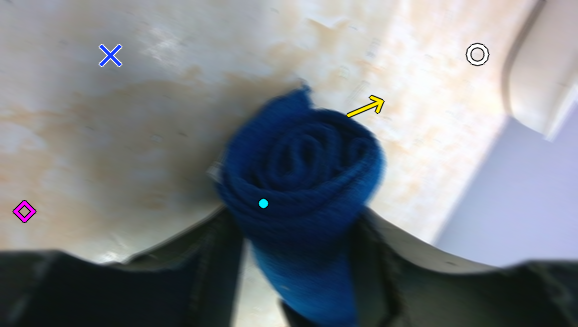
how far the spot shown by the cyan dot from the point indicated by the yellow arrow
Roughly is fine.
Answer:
131 mm
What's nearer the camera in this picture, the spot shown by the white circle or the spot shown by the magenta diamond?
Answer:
the spot shown by the magenta diamond
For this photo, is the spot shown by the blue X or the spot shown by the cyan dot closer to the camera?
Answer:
the spot shown by the blue X
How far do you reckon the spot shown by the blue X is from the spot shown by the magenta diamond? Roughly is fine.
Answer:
52 mm
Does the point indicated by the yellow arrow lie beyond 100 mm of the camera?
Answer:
yes
